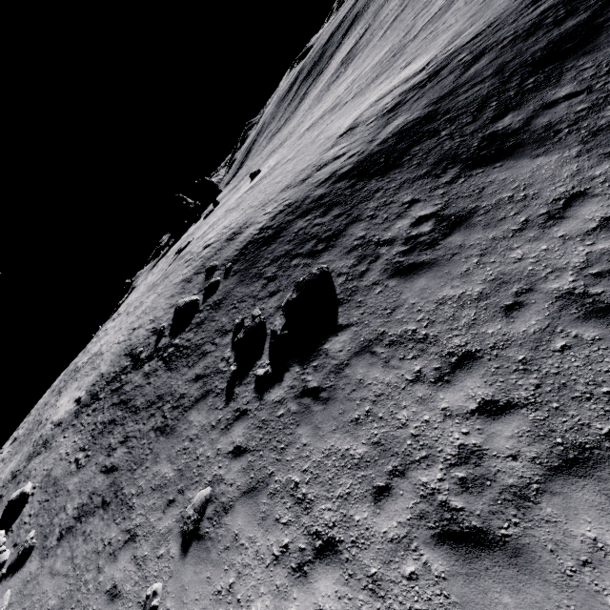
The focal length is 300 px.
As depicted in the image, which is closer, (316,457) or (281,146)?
(316,457)

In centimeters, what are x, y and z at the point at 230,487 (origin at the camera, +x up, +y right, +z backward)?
(-437, -179, -730)

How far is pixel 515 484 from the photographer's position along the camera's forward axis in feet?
14.1

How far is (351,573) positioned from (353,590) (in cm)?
20

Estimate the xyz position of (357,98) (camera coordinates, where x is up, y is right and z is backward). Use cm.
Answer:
(1517, 389, -2242)

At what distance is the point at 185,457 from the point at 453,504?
7.31 meters

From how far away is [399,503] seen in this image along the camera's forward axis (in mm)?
5004

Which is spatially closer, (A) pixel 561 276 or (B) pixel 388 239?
(A) pixel 561 276

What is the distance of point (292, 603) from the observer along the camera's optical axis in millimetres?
5020

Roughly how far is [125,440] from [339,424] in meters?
9.18

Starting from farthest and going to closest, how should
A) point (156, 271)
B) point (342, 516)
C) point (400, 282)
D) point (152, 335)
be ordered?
point (156, 271) > point (152, 335) > point (400, 282) > point (342, 516)

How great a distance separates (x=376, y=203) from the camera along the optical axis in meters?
11.1

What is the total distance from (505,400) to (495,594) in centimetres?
253

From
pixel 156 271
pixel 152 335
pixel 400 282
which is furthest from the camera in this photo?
pixel 156 271

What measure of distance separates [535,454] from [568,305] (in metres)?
2.59

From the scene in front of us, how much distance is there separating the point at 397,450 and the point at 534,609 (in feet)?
7.90

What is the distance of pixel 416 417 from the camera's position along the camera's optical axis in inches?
225

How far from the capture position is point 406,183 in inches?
421

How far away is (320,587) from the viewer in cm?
493

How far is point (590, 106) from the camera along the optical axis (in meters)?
7.39

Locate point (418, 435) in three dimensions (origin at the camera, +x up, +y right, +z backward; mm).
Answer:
(-2343, 2051, -5492)

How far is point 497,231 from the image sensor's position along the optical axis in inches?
279

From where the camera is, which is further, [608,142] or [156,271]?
[156,271]
